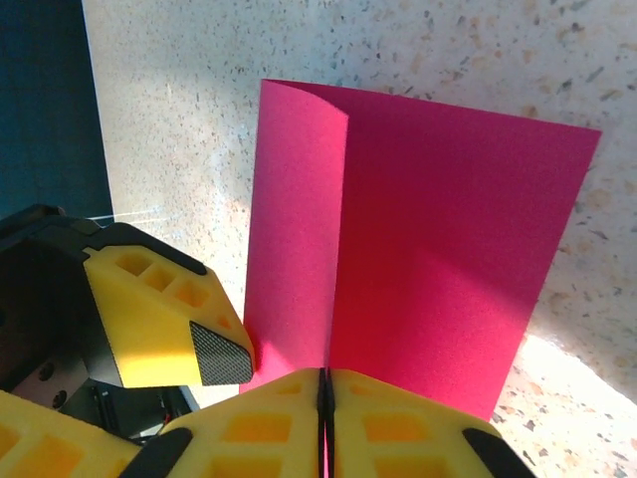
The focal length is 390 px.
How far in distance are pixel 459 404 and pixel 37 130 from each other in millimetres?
695

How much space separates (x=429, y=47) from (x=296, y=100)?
0.044 m

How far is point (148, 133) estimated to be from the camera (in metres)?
0.357

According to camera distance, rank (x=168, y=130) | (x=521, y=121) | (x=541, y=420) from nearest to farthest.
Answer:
(x=521, y=121), (x=541, y=420), (x=168, y=130)

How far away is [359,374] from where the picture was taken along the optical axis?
0.083 m

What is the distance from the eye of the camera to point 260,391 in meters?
0.076

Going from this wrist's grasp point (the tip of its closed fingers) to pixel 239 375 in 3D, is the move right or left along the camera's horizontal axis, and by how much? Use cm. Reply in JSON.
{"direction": "left", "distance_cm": 2.8}

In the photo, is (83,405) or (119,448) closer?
(119,448)

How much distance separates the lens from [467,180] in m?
0.080

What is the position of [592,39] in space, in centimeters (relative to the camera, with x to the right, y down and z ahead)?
(5.4, -4.1, 7.7)

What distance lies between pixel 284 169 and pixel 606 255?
7.6 cm

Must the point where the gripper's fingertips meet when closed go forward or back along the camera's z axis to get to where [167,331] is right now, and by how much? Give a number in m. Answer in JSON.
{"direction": "forward", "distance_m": 0.035}

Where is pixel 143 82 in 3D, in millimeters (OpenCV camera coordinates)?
(-154, -140, 338)

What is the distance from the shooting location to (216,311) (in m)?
0.130

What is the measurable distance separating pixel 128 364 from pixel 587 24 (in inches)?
6.53

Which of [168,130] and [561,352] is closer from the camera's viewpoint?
[561,352]

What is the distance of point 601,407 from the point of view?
0.289 feet

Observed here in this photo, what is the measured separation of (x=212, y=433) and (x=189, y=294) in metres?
0.080

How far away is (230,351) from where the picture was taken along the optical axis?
12.5 cm

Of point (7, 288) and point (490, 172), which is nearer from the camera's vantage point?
point (490, 172)

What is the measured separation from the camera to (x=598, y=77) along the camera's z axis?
0.077m

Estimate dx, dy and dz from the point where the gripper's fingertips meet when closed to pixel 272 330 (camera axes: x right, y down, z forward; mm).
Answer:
(-16, -8, 25)

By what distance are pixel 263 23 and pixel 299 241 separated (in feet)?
0.397

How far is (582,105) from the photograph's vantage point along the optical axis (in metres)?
0.080

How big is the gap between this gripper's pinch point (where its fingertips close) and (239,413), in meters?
0.030

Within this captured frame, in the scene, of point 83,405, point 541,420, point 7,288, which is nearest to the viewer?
point 541,420

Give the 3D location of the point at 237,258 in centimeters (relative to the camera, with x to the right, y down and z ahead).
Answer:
(-5.1, 1.0, 24.2)
